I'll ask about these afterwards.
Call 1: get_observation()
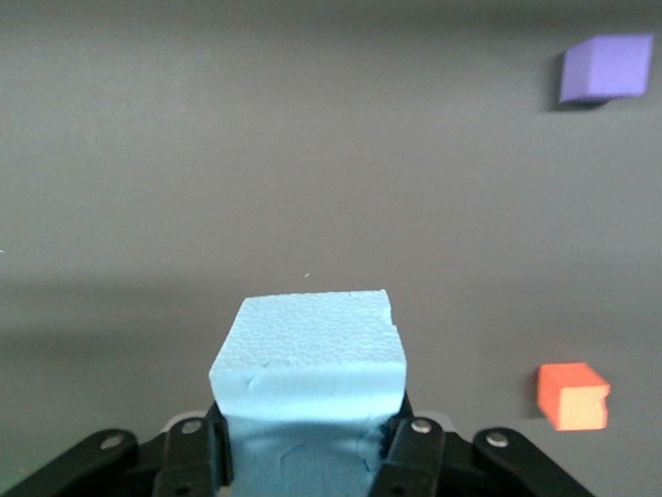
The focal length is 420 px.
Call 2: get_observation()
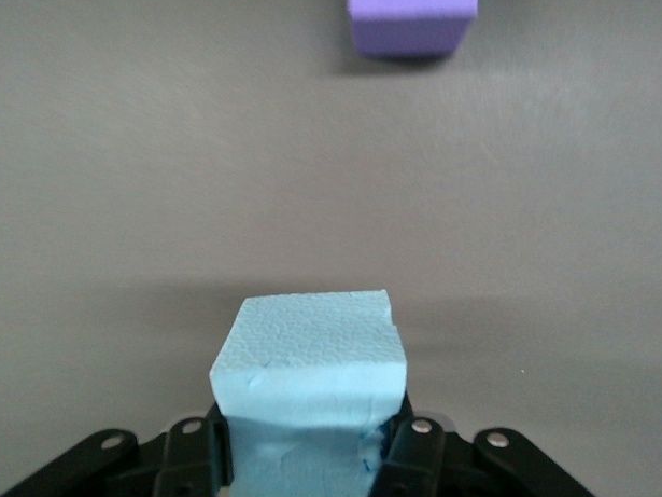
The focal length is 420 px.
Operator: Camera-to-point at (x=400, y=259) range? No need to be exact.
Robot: 28 centimeters
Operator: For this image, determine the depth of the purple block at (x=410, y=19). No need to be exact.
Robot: 21 centimeters
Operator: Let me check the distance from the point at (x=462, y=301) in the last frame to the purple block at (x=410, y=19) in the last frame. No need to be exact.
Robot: 17 centimeters
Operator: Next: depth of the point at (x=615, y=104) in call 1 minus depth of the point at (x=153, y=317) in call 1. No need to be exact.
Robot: -8 centimeters
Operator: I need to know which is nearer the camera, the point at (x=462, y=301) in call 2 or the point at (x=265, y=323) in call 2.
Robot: The point at (x=265, y=323) in call 2
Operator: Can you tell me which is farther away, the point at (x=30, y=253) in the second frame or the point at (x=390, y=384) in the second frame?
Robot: The point at (x=30, y=253) in the second frame
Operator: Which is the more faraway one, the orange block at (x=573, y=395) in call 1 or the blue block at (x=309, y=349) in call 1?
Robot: The orange block
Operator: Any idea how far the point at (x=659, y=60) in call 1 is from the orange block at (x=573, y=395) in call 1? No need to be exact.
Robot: 42 centimeters
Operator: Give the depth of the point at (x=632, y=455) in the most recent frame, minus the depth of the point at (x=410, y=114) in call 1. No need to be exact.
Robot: -25 centimeters
